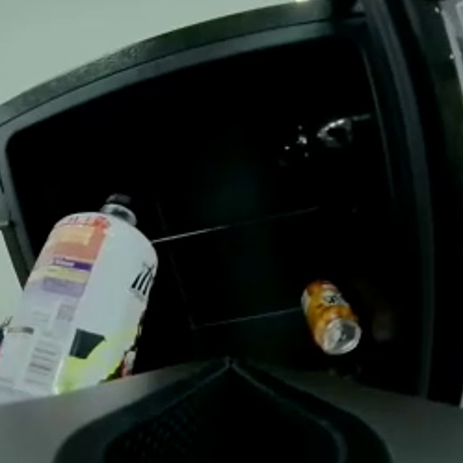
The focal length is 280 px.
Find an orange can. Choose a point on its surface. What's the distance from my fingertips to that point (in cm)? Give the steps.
Where the fingertips would meet: pixel (211, 351), depth ≈ 10.7 cm
Orange can: pixel (330, 317), depth ≈ 33.5 cm
Forward = object depth - fingertip depth = 33.5 - 10.7 = 22.8 cm
Right of the fingertips ≈ 13.6 cm
Down from the fingertips ≈ 7.0 cm
Distance = √(forward² + right² + down²) = √(22.8² + 13.6² + 7.0²) = 27.5 cm
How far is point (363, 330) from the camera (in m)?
0.328
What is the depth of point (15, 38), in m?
0.867
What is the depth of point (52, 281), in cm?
14.8
